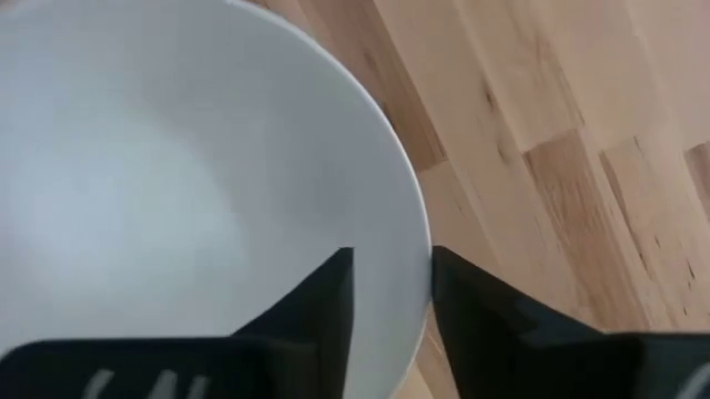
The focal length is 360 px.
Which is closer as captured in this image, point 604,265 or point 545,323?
point 545,323

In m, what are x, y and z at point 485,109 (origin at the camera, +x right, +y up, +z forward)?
(0.083, 0.062, 0.243)

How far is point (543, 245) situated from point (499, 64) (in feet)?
0.423

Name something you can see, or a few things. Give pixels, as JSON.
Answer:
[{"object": "top white bowl", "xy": [165, 200]}]

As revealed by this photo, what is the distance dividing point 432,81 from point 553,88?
0.079m

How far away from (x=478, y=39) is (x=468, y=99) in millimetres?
39

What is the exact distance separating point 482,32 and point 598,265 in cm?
18.1

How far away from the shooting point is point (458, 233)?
0.260 m

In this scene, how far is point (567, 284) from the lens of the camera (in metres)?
0.259

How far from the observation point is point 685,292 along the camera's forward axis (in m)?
0.252

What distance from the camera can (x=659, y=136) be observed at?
9.27 inches

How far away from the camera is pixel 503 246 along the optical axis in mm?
258

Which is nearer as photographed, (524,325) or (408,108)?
(524,325)

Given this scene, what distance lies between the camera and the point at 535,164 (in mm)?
246

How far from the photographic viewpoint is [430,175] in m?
0.254

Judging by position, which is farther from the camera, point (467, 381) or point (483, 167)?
point (483, 167)

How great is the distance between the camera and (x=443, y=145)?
250mm

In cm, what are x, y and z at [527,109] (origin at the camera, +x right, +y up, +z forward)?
(11.1, 6.1, 24.0)
